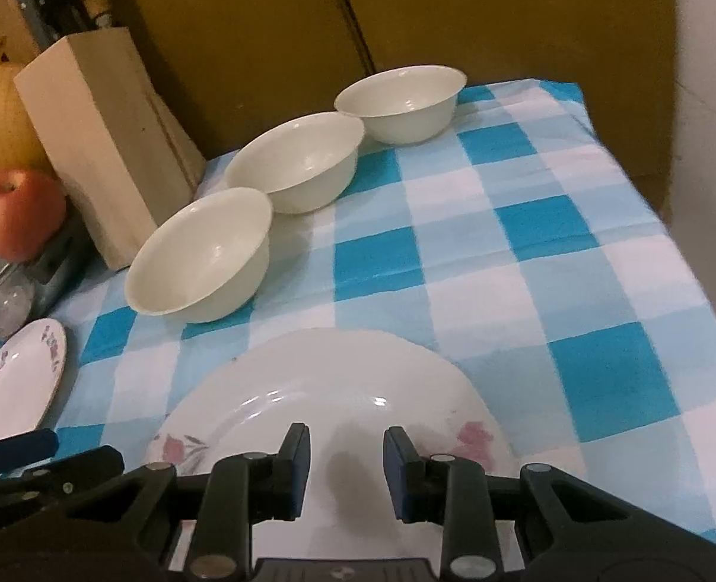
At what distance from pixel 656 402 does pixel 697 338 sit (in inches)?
1.90

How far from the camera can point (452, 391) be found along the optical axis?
18.3 centimetres

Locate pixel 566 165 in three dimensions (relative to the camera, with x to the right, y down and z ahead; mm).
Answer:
(154, -95, 295)

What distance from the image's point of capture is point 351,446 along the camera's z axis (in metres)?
0.191

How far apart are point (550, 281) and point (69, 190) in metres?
0.385

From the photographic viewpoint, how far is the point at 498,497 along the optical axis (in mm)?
84

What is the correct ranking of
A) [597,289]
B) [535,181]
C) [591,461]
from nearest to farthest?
1. [591,461]
2. [597,289]
3. [535,181]

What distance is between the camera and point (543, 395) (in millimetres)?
189

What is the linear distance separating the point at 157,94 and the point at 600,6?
46.6cm

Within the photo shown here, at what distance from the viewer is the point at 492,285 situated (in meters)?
0.241

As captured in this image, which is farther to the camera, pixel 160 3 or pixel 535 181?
pixel 160 3

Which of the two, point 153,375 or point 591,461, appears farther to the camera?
point 153,375

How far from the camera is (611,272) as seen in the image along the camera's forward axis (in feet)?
0.729

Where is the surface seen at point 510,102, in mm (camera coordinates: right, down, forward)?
(145, -182, 378)

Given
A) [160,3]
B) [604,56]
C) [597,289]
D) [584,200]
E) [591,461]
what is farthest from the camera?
[604,56]

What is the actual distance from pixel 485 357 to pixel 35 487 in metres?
0.211

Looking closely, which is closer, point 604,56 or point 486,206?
point 486,206

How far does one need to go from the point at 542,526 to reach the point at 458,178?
28.2 cm

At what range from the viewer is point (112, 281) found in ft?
1.217

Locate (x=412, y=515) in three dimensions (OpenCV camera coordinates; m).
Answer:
(0.013, 0.053, 0.095)

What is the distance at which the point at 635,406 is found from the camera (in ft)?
0.557

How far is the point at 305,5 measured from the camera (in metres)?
0.367
